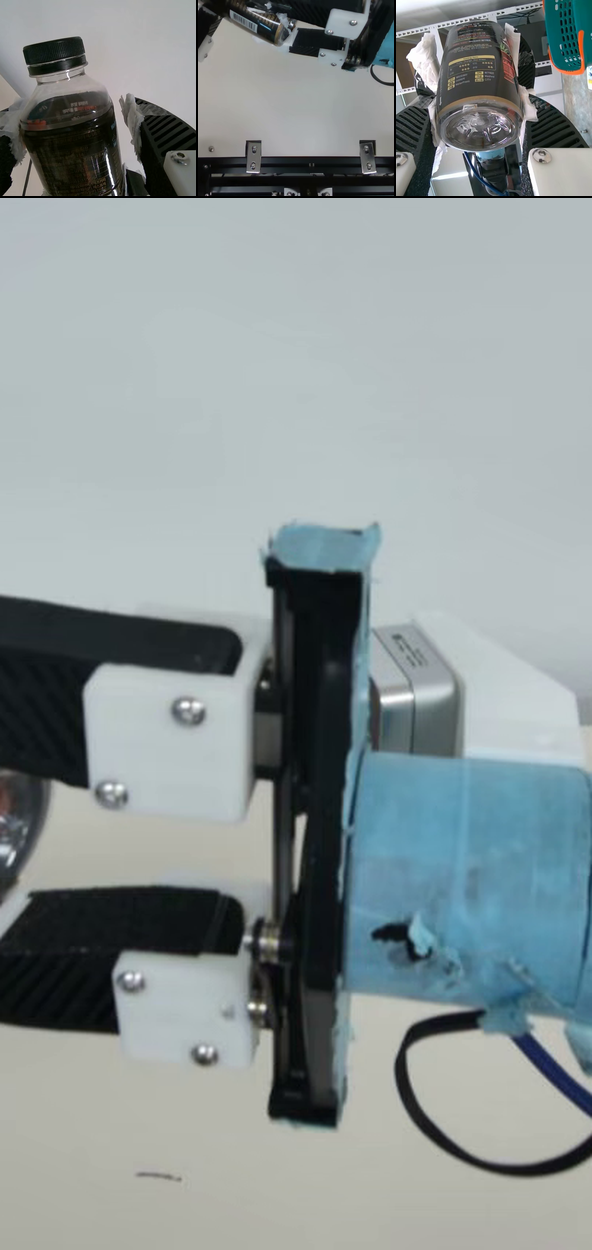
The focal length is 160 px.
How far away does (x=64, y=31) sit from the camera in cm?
48.5

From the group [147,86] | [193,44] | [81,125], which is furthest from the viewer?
[147,86]

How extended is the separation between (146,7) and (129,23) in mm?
62

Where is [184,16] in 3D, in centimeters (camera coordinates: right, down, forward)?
(25.6, -24.3, 47.2)

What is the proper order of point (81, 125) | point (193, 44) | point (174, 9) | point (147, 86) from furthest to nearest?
point (147, 86) → point (193, 44) → point (174, 9) → point (81, 125)

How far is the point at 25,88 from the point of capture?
0.65 metres

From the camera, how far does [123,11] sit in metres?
0.45

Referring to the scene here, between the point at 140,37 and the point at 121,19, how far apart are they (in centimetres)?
8.3

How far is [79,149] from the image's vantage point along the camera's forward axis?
0.292ft

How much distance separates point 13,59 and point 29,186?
0.48m

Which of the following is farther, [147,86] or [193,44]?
[147,86]

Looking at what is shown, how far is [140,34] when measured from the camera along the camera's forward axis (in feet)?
1.62

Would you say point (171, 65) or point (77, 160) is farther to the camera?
point (171, 65)

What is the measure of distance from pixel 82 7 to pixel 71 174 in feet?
1.48

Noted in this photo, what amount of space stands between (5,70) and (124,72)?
42.4 centimetres

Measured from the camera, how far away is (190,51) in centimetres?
54.3

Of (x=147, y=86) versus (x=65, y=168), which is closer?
(x=65, y=168)

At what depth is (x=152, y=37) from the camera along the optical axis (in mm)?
501

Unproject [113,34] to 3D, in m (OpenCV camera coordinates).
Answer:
(0.047, -0.197, 0.491)

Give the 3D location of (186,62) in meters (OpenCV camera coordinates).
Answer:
(0.313, -0.125, 0.565)

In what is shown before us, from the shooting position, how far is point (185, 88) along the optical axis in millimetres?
629

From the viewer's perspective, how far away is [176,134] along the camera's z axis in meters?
0.08

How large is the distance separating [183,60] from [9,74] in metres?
0.62
